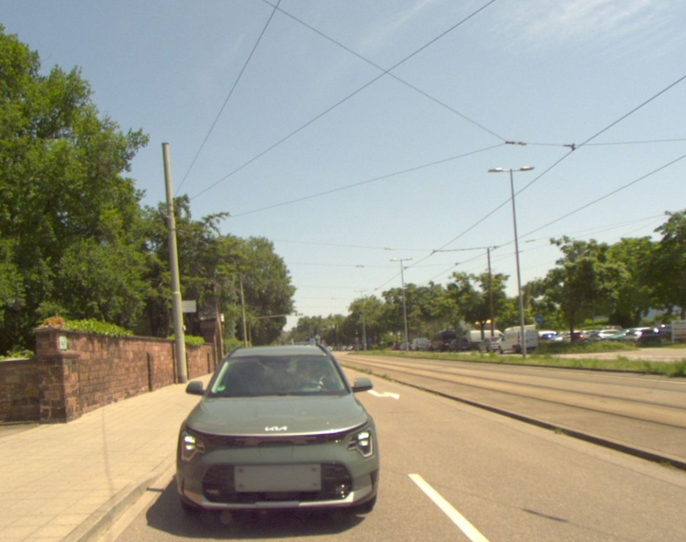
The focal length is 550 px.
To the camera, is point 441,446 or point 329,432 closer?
point 329,432

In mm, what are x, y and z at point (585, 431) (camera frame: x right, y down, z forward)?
(3974, 2697, 9337)

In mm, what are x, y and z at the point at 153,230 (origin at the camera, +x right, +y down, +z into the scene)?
(-12608, -2551, 36103)

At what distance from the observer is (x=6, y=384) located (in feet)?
37.2

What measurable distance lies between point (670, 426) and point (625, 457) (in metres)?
2.70

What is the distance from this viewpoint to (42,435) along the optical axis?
34.2 feet

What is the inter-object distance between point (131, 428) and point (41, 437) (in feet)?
5.71

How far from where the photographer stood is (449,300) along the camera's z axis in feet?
218

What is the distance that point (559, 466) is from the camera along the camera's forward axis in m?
7.28

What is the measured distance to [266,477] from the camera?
410 cm

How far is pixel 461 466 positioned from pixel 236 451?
4123 millimetres

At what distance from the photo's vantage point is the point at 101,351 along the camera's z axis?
46.3 ft

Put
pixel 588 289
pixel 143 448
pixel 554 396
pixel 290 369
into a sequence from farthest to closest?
1. pixel 588 289
2. pixel 554 396
3. pixel 143 448
4. pixel 290 369

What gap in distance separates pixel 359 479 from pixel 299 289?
7248cm

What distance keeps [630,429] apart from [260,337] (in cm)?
7088

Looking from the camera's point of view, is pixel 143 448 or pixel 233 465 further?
pixel 143 448

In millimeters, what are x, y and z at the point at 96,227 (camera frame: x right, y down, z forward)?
(-15950, -2709, 34843)

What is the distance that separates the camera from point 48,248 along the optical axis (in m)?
28.8

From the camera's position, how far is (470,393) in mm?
16355

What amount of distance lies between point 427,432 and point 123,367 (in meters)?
10.1

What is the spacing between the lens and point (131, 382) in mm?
16619

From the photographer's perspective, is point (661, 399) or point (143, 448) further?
point (661, 399)

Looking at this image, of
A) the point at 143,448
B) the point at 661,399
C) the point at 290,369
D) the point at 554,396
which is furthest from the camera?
the point at 554,396
